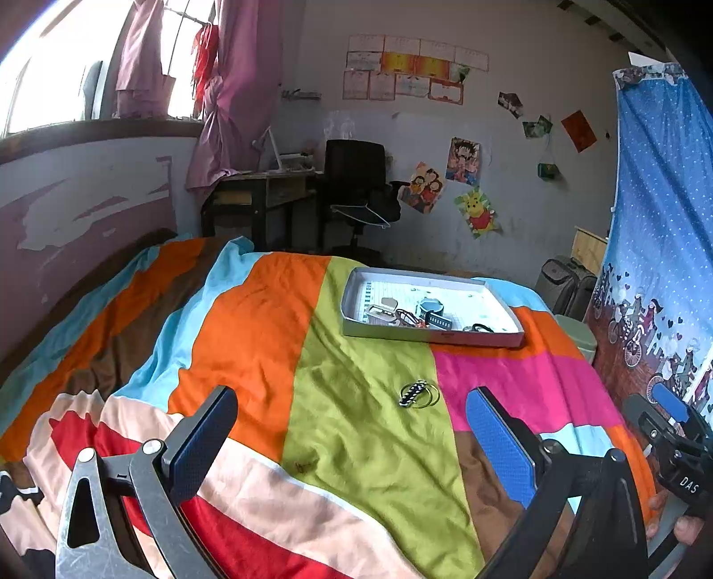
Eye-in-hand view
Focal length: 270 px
Is it more than 20cm from the camera to the shallow grey tray @ (357, 330)?
Answer: Yes
Estimate how far from the lens the striped bedspread @ (250, 339) is. Use a full sentence.
Answer: The striped bedspread @ (250, 339) appears at a camera distance of 39.3cm.
From where this photo was taken, how far away is the watch @ (431, 310)? Use a full sentence.
Answer: In camera coordinates, the watch @ (431, 310) has a depth of 50.3cm.
Figure out whether the dark clip @ (418, 394) or the spot at pixel (305, 421) is nearer the camera. Use a full sentence.
Answer: Of the spot at pixel (305, 421) and the dark clip @ (418, 394), the one in front from the camera's view is the spot at pixel (305, 421).
I'd like the distance from the camera to the spot at pixel (215, 270). Use a full sentence.
Answer: The camera's distance to the spot at pixel (215, 270) comes out to 64.1cm.
